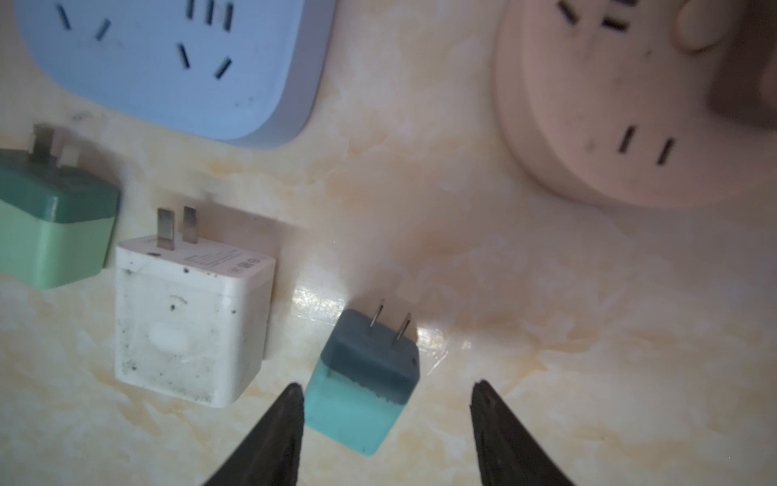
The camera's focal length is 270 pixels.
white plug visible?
yes
